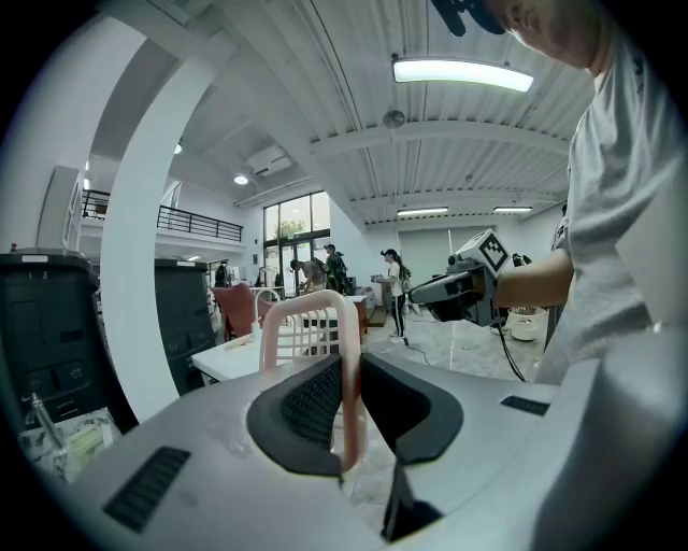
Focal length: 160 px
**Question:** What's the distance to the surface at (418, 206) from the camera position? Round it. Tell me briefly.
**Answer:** Approximately 3.6 m.

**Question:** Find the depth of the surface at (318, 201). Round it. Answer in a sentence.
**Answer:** Its depth is about 5.8 m.

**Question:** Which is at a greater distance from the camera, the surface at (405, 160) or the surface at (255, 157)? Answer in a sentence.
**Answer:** That's the surface at (255, 157).

